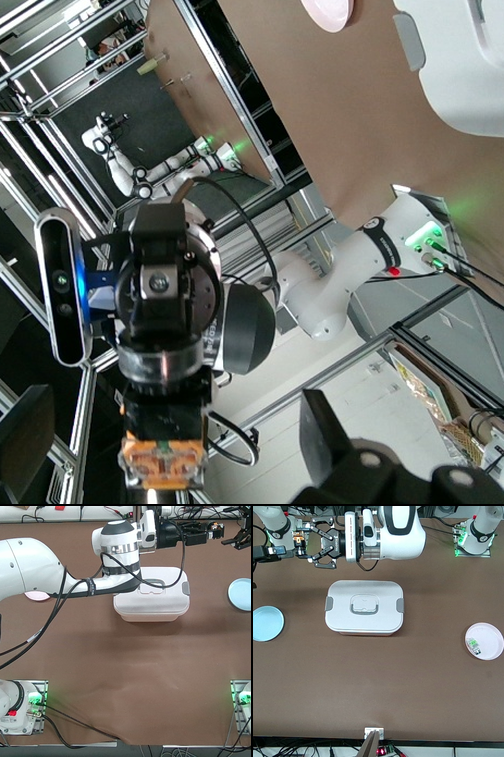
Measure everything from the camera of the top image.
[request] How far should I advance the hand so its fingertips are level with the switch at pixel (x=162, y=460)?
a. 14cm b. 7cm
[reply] a. 14cm
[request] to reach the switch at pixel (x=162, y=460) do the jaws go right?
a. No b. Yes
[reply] a. No
